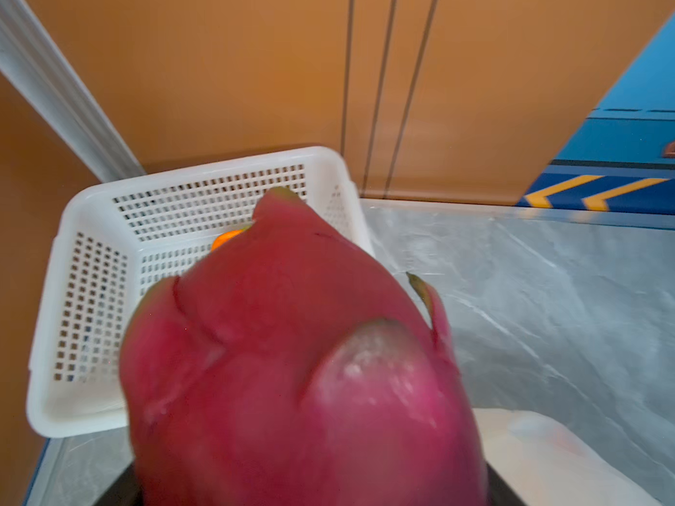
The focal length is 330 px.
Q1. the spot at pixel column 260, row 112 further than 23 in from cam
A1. no

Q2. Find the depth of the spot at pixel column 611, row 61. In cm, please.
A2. Close to 34.1 cm.

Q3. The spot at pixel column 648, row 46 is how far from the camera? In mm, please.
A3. 329 mm from the camera.

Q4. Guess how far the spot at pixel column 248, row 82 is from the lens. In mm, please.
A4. 363 mm or so.

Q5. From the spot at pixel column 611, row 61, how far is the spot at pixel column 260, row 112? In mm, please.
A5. That's roughly 368 mm.

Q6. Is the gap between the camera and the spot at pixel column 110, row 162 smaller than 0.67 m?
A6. yes

